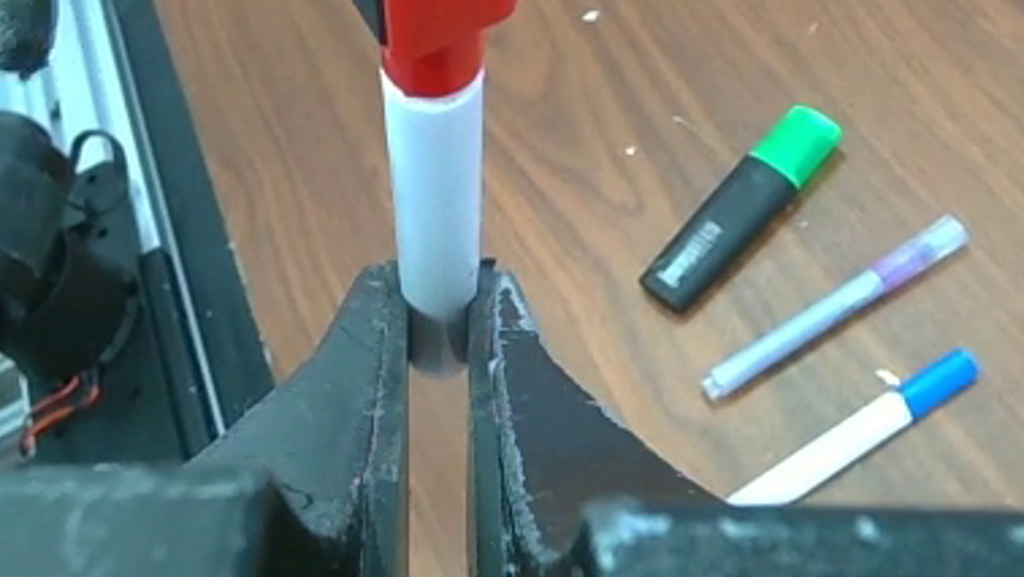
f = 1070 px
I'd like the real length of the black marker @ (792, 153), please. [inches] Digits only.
4.2
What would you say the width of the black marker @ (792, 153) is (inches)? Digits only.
1.0
